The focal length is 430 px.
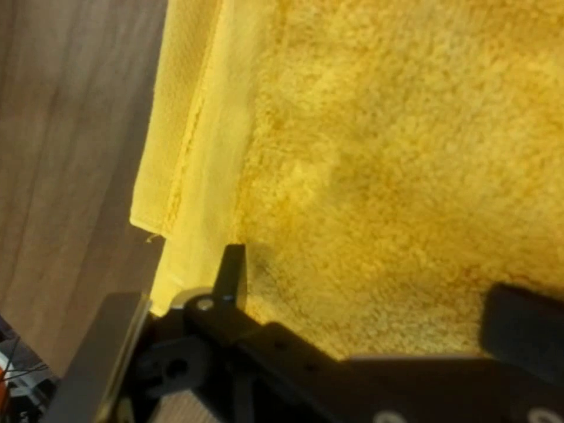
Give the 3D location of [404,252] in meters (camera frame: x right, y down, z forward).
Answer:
(0.039, 0.013, 0.135)

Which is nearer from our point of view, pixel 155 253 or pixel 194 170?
pixel 194 170

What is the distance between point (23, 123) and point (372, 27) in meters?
0.192

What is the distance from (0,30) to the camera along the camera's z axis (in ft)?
0.705

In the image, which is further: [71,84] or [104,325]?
[71,84]

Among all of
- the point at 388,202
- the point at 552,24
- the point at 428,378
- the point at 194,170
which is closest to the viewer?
the point at 428,378

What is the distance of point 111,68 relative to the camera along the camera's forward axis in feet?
0.614

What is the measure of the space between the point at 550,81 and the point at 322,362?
0.093 metres

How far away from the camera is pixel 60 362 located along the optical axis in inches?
11.57

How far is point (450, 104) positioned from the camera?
0.122 metres

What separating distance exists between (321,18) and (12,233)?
9.36 inches

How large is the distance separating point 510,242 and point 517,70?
0.157 ft

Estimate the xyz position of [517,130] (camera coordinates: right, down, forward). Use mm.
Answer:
(64, -22, 115)

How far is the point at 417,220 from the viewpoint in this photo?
132 mm

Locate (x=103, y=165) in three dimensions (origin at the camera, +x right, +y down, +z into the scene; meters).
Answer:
(-0.085, -0.022, 0.210)

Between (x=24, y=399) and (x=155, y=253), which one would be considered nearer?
(x=155, y=253)

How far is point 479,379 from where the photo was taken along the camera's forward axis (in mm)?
87

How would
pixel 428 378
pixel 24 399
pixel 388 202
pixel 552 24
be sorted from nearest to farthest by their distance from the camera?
1. pixel 428 378
2. pixel 552 24
3. pixel 388 202
4. pixel 24 399

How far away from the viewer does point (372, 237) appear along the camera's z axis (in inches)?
5.49

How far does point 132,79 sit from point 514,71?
0.144 meters

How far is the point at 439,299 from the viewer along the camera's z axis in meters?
0.134

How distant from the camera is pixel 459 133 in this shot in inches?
4.80

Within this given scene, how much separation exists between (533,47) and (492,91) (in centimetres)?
1.4
